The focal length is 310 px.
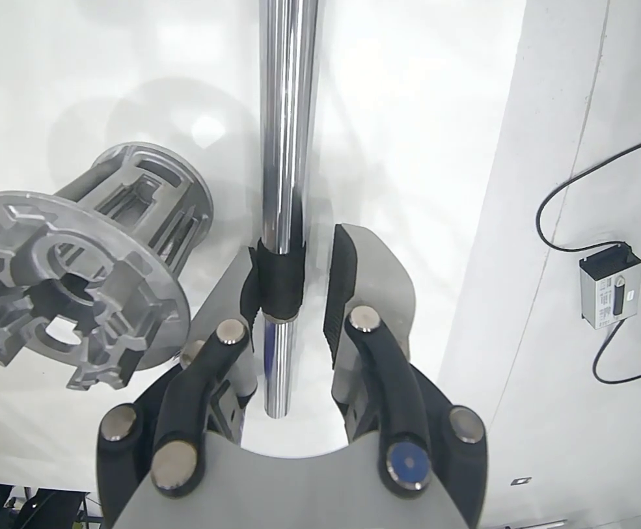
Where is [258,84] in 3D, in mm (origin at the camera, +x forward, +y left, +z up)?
(91, 19, 54)

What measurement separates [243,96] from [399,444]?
0.323ft

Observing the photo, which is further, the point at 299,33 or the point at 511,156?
the point at 511,156

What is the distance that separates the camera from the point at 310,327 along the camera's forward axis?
0.160 meters

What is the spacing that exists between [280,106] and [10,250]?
0.069 meters

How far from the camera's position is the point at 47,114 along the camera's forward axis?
0.303ft

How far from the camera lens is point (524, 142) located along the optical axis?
69.7 cm

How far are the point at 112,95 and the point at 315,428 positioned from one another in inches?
8.80

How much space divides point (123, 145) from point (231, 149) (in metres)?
0.036

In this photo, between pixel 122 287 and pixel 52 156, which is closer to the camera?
pixel 122 287

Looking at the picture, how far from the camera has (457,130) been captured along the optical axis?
0.101 m

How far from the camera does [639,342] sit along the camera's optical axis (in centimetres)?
109.8

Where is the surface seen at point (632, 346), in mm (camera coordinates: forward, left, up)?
(1105, -1094, -295)

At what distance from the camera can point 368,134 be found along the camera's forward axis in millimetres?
101

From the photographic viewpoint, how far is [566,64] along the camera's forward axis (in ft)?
1.979

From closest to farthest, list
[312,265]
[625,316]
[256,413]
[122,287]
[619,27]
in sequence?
[122,287]
[312,265]
[256,413]
[619,27]
[625,316]

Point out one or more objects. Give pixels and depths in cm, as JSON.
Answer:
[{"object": "cast hub", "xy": [71, 271], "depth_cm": 6.9}, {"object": "chrome rod", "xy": [287, 55], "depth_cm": 7.3}]

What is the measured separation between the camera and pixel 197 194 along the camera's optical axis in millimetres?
110
